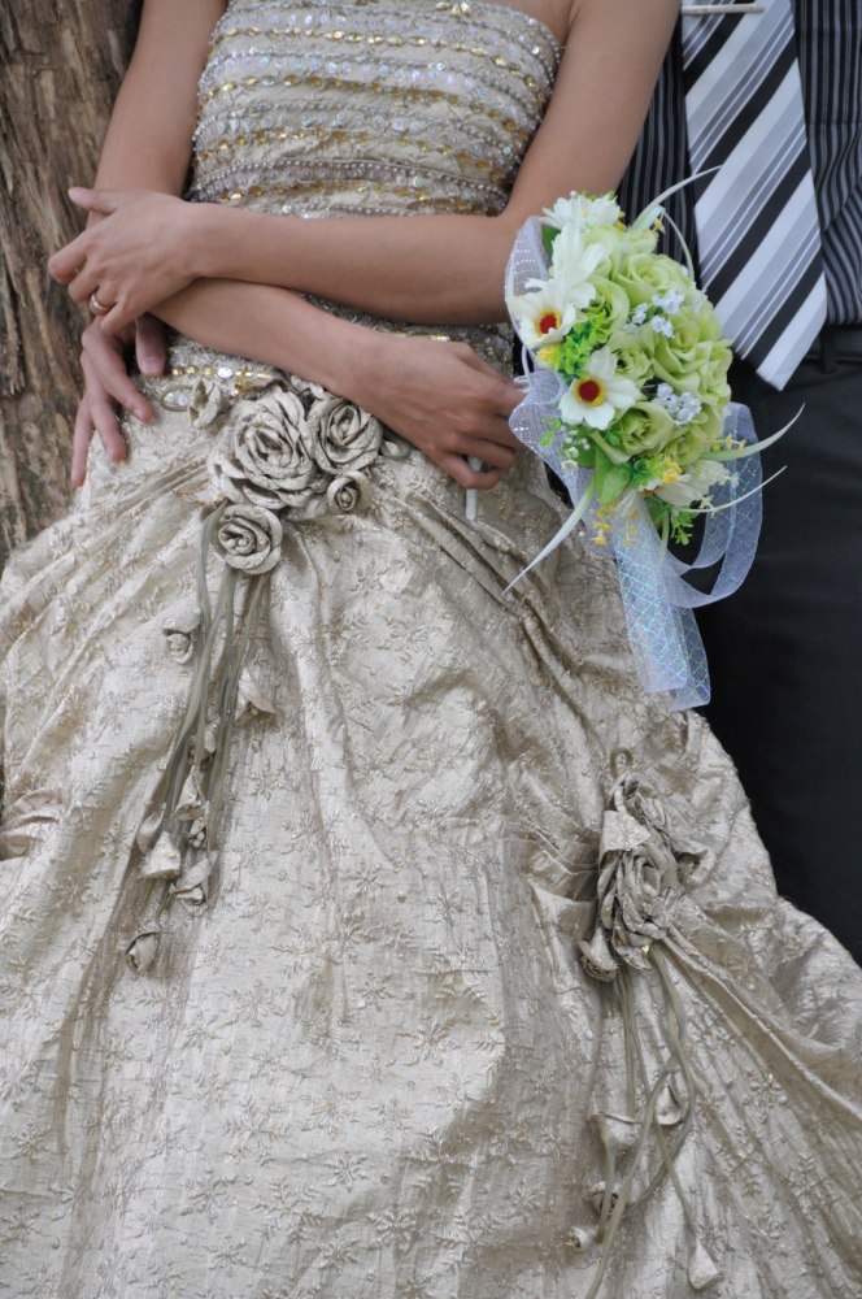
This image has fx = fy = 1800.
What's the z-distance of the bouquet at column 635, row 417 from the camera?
Looks like 1319 mm.
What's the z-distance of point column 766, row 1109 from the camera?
Looks like 1374 mm.
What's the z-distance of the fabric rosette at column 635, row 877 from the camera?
Looks like 1382 mm.
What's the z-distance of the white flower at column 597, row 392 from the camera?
Looks like 1306 mm.
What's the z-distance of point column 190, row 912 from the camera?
Looks like 1308 mm.
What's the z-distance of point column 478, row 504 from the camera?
Looks like 1474 mm.
